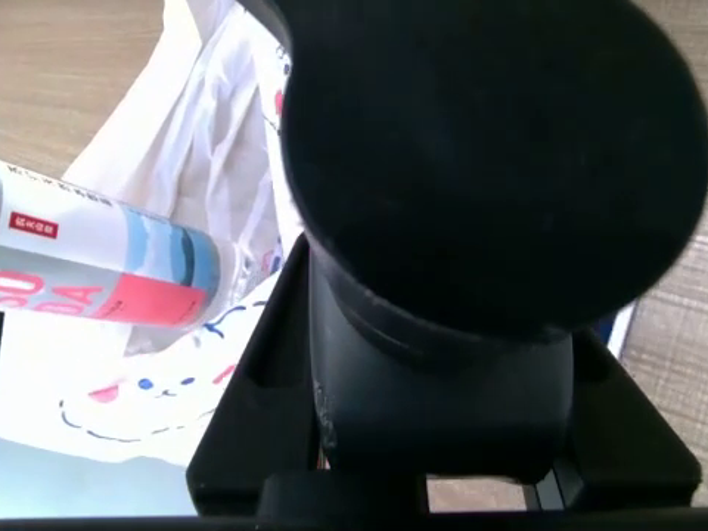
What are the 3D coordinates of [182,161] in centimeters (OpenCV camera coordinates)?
(-11.9, -7.2, 33.2)

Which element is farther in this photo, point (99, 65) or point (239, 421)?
point (99, 65)

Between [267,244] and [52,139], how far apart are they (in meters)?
0.250

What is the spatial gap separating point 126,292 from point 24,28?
0.434 meters

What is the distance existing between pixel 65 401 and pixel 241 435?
0.517 ft

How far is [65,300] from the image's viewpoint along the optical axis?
19.2 centimetres

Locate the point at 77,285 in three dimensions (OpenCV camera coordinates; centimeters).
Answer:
(-11.0, 0.8, 19.1)

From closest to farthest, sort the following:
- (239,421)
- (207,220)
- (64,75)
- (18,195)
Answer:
(239,421)
(18,195)
(207,220)
(64,75)

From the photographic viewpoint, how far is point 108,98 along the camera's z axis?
1.219 feet

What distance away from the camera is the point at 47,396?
19.7cm

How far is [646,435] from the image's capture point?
0.242 ft

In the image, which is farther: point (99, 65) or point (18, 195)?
point (99, 65)

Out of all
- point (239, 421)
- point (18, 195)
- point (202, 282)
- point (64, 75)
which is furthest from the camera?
point (64, 75)

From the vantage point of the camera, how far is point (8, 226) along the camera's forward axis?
16.4 centimetres

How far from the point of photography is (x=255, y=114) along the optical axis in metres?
0.305

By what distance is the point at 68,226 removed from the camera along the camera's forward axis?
0.183m

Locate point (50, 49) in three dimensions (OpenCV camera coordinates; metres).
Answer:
(-0.280, -0.200, 0.440)

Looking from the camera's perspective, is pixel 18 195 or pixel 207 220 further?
pixel 207 220

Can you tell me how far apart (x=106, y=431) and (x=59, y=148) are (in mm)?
286

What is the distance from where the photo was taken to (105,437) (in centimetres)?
20.7

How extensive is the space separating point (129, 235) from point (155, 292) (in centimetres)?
3.0

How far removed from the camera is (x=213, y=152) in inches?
12.51
